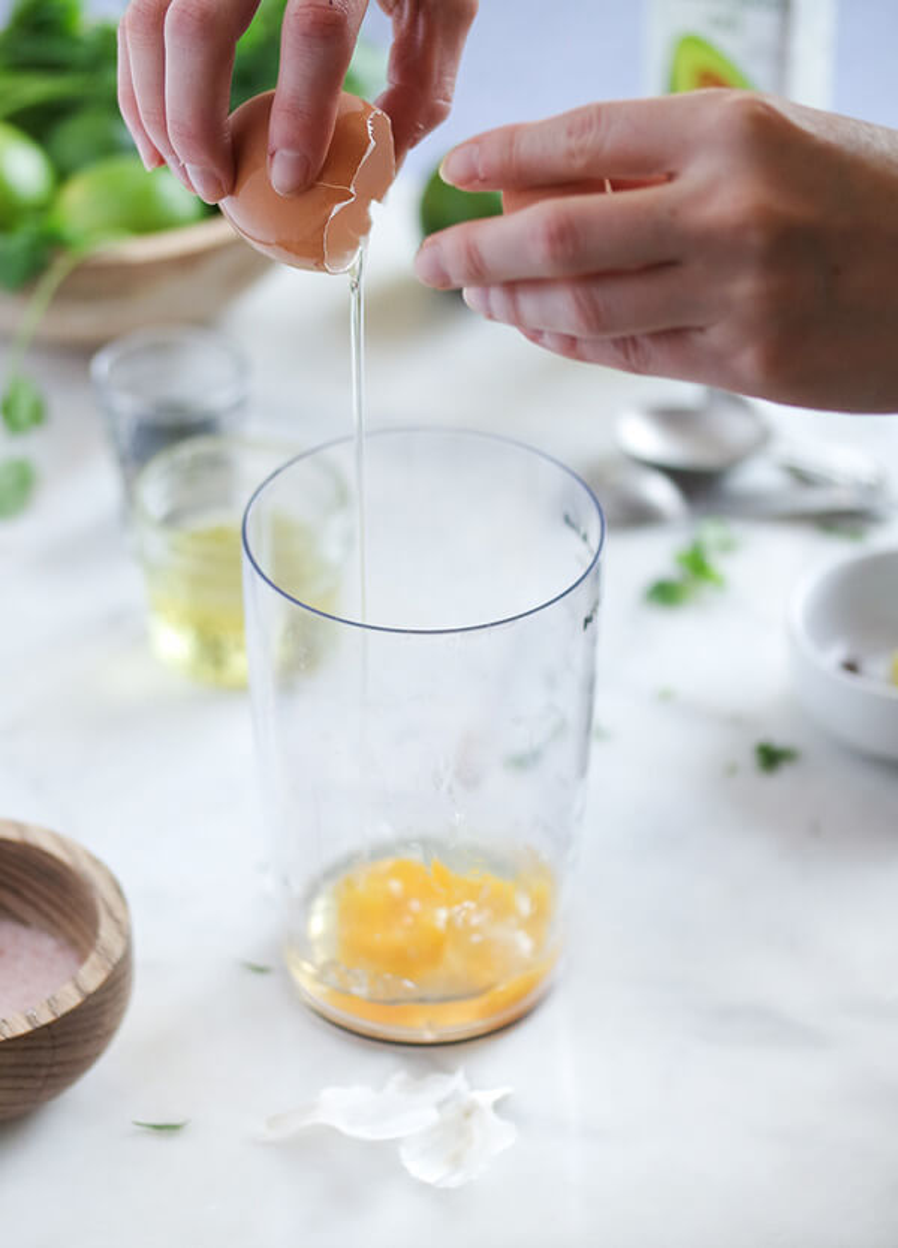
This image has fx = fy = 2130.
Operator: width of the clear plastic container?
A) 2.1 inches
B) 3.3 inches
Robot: B
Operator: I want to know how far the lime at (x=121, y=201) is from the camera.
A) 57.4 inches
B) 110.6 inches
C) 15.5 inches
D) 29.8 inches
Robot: D
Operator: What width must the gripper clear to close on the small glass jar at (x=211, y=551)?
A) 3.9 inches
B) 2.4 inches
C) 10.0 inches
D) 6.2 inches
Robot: B
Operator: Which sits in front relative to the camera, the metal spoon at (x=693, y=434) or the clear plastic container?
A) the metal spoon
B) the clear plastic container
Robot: B
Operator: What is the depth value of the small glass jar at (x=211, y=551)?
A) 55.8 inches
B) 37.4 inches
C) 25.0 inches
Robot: C
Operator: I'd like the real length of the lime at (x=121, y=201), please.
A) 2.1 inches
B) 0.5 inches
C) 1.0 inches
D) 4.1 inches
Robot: A
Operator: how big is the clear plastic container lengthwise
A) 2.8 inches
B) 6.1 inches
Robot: B
